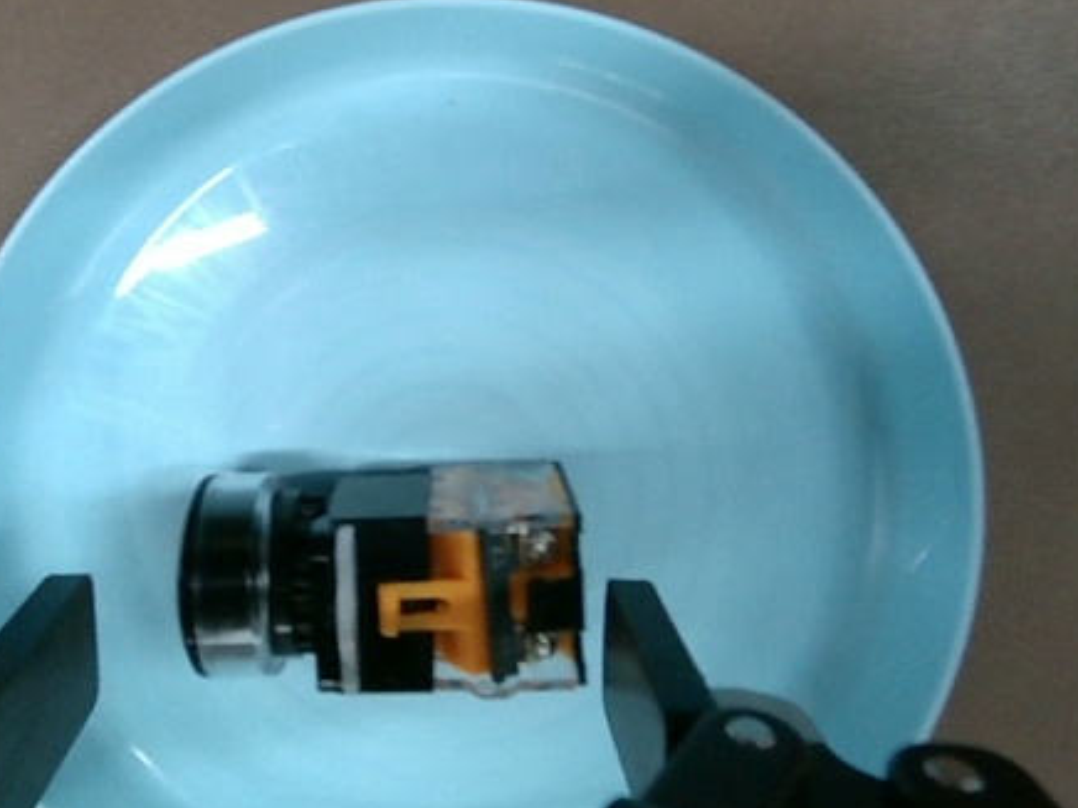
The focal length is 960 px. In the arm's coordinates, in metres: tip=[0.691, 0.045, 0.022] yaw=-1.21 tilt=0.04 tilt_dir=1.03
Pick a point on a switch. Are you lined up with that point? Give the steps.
Switch: pixel (404, 579)
Where the gripper would land: (348, 639)
Error right in the picture ≈ 0.011 m
Error up in the picture ≈ 0.015 m
Picture right, in the arm's axes = (cos(yaw), sin(yaw)) = (cos(-1.21), sin(-1.21)) = (0.353, -0.936)
Picture up, in the arm's axes = (-sin(yaw), cos(yaw)) = (0.936, 0.353)
Move = error right × picture right + error up × picture up = 0.011 × (0.353, -0.936) + 0.015 × (0.936, 0.353) = (0.018, -0.005) m
Goal = tip + move = (0.691, 0.045) + (0.018, -0.005) = (0.709, 0.040) m
Length of the move = √(0.018² + (-0.005)²) = 0.019 m
Lined up (within 0.02 m)? 0.019 < 0.02, so yes
